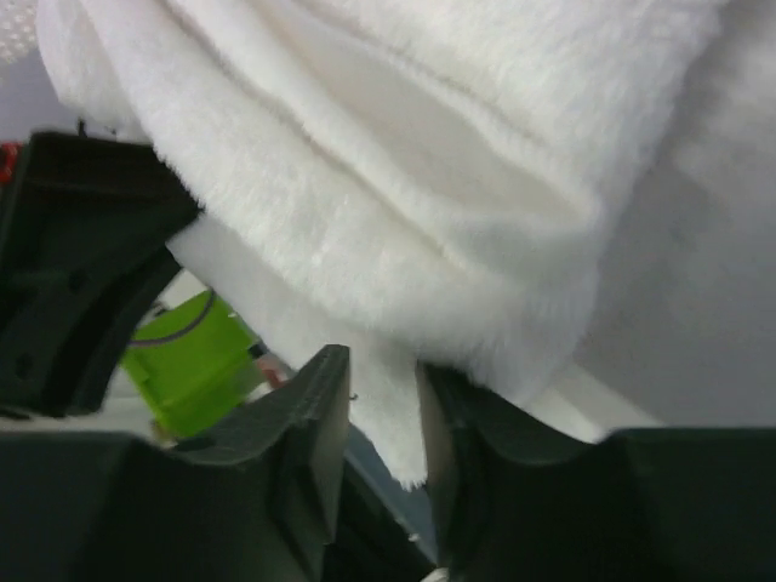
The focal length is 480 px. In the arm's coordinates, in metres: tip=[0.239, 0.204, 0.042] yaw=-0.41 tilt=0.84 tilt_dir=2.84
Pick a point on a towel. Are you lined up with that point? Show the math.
Towel: at (410, 170)
Spot straight below the gripper: (376, 349)
Gap right in the picture ~ -0.008 m (measured in the arm's xy plane; from this camera angle, the point appears right of the landing spot)
Gap up in the picture ~ 0.054 m
Picture right, in the arm's axes = (cos(yaw), sin(yaw)) = (cos(-0.41), sin(-0.41)) = (0.917, -0.399)
Picture up, in the arm's axes = (-sin(yaw), cos(yaw)) = (0.399, 0.917)
Move = gap right * picture right + gap up * picture up = -0.008 * (0.917, -0.399) + 0.054 * (0.399, 0.917) = (0.014, 0.053) m
Target = tip + move = (0.239, 0.204) + (0.014, 0.053) = (0.253, 0.257) m
Length of the move = sqrt(0.014**2 + 0.053**2) = 0.055 m
Lined up (within 0.02 m)? 0.055 >= 0.02, so no
